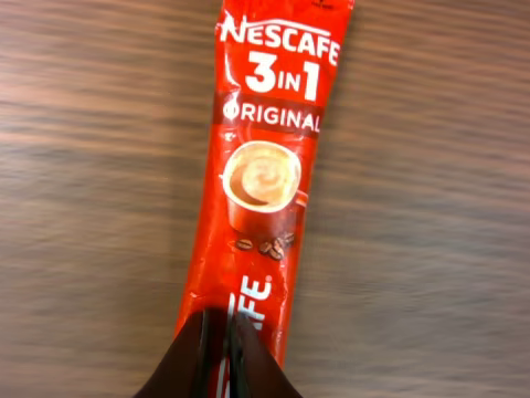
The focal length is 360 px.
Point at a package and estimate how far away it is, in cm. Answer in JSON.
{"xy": [278, 34], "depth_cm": 8.4}
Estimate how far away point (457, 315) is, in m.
0.11
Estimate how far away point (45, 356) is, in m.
0.10
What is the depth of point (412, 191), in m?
0.10
